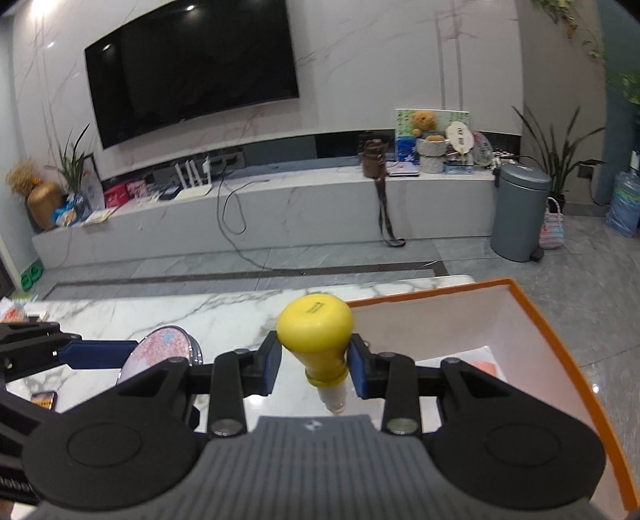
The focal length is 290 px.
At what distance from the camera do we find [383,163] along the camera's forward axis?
4.064 feet

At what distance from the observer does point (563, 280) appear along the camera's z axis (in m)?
0.975

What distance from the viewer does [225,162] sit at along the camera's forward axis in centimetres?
146.2

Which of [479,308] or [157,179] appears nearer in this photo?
[479,308]

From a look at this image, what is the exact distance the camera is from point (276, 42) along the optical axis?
3.426 ft

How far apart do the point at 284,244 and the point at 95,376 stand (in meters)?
1.139

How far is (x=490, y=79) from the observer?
3.610 feet

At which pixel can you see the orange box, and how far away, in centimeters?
(539, 323), 23.1 centimeters

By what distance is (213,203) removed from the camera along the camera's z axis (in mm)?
1359

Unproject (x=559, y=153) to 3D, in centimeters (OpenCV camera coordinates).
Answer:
(134.0, -64.0, 114.8)

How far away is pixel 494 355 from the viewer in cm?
32.2

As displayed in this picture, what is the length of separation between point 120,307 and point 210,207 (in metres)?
0.934

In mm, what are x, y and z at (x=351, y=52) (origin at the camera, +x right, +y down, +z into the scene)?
(170, -1017, 1130)

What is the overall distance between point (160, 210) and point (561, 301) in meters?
1.897

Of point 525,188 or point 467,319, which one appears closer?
point 467,319

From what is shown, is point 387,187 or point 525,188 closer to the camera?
point 525,188

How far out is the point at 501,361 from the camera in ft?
1.004

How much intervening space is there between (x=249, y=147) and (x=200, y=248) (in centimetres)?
59.5

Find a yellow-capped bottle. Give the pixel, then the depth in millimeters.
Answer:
[316,338], 124 millimeters
